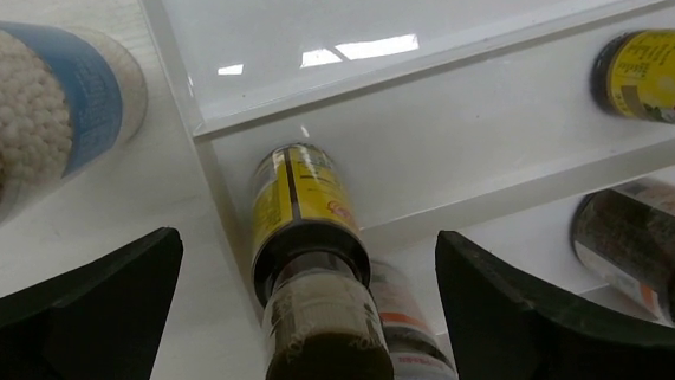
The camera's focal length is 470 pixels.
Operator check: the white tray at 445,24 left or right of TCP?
right
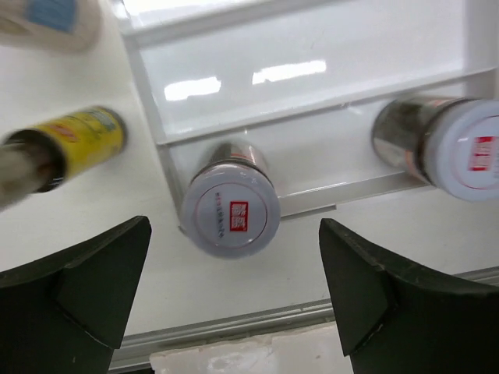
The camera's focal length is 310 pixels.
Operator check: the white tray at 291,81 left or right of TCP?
right
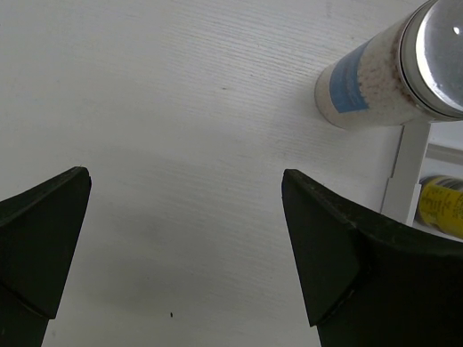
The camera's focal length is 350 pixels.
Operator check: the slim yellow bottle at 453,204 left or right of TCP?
right
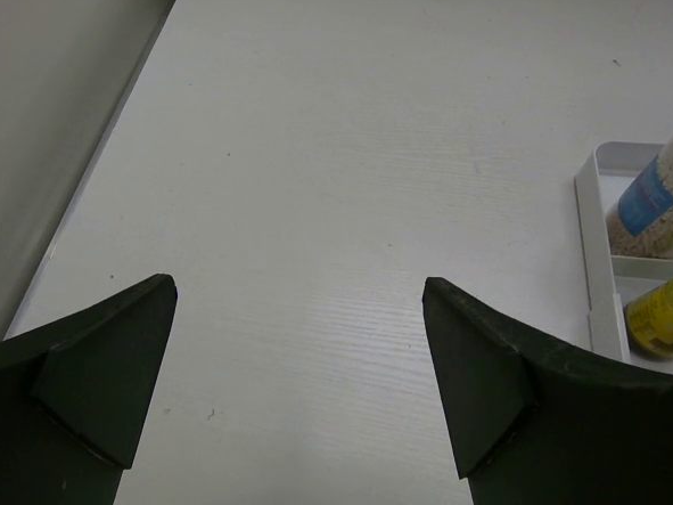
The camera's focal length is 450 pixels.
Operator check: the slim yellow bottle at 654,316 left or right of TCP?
right
